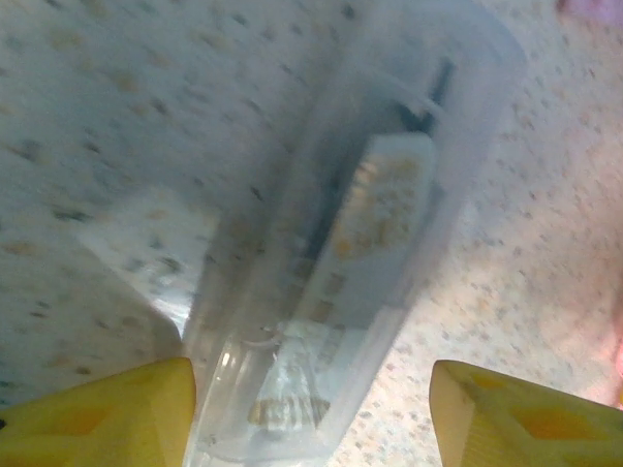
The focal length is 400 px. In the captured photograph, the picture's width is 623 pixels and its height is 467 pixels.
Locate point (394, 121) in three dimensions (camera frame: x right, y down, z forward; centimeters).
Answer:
(2.1, -2.8, 10.2)

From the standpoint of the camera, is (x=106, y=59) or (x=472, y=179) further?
(x=472, y=179)

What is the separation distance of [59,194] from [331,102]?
5.9cm

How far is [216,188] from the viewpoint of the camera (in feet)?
0.281

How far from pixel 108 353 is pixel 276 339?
4.0cm

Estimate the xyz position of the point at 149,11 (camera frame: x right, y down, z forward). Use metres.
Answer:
(-0.028, -0.038, 0.068)

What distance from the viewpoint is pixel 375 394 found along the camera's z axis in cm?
14.1

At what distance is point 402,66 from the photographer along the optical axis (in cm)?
9.7

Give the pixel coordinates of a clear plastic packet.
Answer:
[363,245]

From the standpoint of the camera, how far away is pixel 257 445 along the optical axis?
4.55 inches

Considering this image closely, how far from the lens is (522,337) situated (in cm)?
18.0

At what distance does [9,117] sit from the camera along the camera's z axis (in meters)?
0.064

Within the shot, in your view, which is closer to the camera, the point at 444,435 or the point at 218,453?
the point at 444,435

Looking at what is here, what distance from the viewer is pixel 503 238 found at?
14.5 cm

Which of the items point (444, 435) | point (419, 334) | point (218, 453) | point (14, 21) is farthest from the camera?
point (419, 334)

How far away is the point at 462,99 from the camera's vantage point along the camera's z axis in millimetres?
111

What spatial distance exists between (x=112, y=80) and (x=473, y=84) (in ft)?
0.298

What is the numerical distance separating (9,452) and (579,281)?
214 mm
